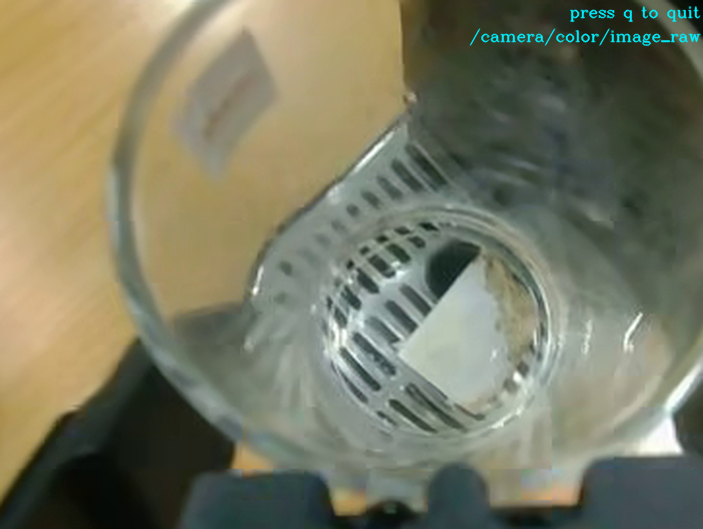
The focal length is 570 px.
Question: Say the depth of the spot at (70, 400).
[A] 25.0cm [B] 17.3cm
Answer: B

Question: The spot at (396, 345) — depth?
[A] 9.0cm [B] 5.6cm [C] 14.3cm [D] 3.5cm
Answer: C

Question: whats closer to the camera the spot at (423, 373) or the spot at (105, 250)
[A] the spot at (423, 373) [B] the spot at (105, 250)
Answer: A

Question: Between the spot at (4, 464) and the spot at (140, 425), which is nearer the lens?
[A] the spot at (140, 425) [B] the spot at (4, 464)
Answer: A

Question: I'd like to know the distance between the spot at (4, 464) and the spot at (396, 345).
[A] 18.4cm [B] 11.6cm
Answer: B

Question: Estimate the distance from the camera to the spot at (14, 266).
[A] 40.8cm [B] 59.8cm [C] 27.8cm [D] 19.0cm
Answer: D

